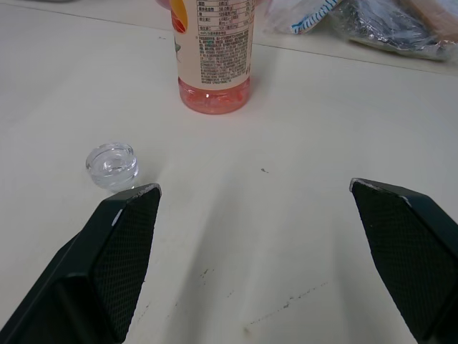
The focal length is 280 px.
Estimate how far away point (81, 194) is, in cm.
17.7
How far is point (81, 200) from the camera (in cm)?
17.4
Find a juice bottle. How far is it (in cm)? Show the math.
Position in the image: (213, 54)
Opposite edges: (176, 57), (250, 57)
Size in the image = 250 − 176 = 74 px
Actual size ≈ 5.7 cm
Depth = focal length × actual size ÷ size in the image = 280 × 5.7 ÷ 74 = 21.6 cm
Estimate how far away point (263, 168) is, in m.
0.195
